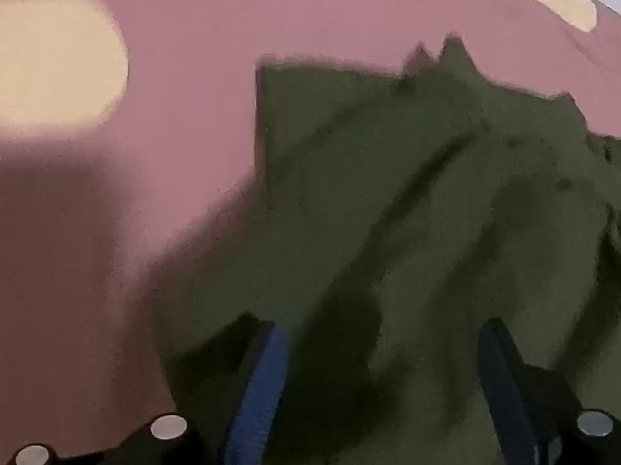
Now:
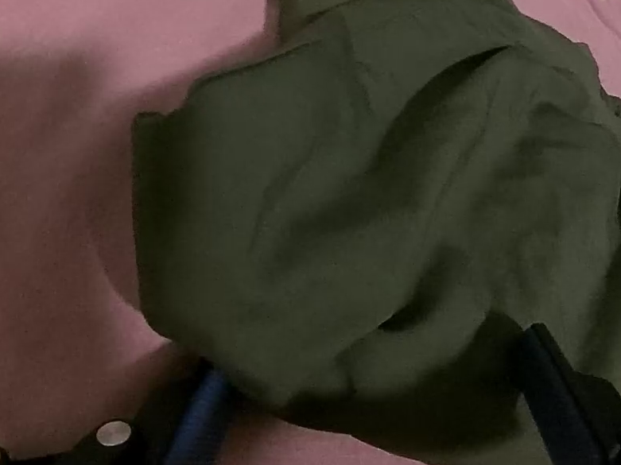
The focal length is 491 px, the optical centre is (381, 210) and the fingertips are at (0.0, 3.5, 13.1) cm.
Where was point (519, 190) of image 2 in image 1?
[479, 279]
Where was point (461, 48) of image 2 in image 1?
[422, 153]
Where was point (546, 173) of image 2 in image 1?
[504, 255]
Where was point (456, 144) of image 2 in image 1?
[418, 254]
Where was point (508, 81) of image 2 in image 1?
[467, 175]
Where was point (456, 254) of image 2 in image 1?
[422, 357]
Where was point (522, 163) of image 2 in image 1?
[482, 251]
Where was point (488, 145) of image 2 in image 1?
[449, 245]
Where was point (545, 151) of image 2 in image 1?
[503, 234]
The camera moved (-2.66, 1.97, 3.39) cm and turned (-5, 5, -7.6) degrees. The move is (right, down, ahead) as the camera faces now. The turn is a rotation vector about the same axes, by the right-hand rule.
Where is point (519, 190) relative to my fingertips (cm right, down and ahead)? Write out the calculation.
In image 1: (479, 279)
Lens distortion: small
Without the rotation = (479, 279) rotated by (5, -5, 7.6) degrees = (428, 244)
Parallax in x = 428 - 519 = -91 px
Pixels from centre = 428 - 381 = 47 px
Depth = (focal length * move right - pixels from centre * move ahead) / parallax = (491 * (-2.66) - 47 * 3.39) / (-91) = (-1306.06 - 159.33) / (-91) = -1465.39 / (-91) = 16.1 cm
Right of the camera: about 4.7 cm
Down from the camera: about -0.7 cm
From the fingertips = (right, down, depth) - fingertips = (4.7, -0.7, 16.1) - (0.0, 3.5, 13.1) = (4.7, -4.2, 3.0) cm
Would closing now pinch that exact spot? no
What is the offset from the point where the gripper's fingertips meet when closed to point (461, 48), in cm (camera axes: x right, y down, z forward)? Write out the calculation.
In image 1: (422, 153)
Lens distortion: small
Without the rotation = (422, 153) rotated by (5, -5, 7.6) degrees = (390, 113)
Parallax in x = 390 - 461 = -71 px
Pixels from centre = 390 - 381 = 9 px
Depth = (focal length * move right - pixels from centre * move ahead) / parallax = (491 * (-2.66) - 9 * 3.39) / (-71) = (-1306.06 - 30.51) / (-71) = -1336.57 / (-71) = 18.8 cm
Right of the camera: about 3.3 cm
Down from the camera: about -6.6 cm
From the fingertips = (right, down, depth) - fingertips = (3.3, -6.6, 18.8) - (0.0, 3.5, 13.1) = (3.3, -10.1, 5.7) cm
Would closing now pinch that exact spot? no
